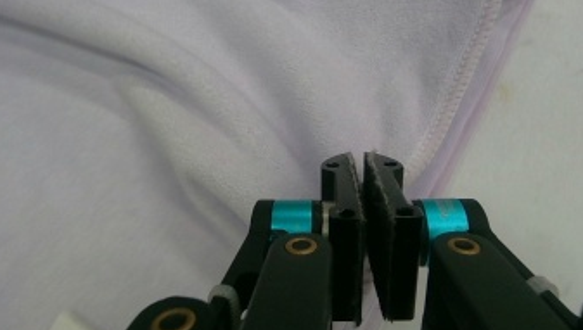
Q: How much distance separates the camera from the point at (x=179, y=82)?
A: roughly 0.15 m
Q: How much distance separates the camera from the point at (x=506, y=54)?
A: roughly 0.17 m
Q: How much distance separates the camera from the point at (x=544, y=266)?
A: roughly 0.12 m
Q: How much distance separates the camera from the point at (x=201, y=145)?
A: roughly 0.14 m
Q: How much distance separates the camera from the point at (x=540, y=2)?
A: roughly 0.18 m
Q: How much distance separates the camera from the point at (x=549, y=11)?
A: roughly 0.18 m
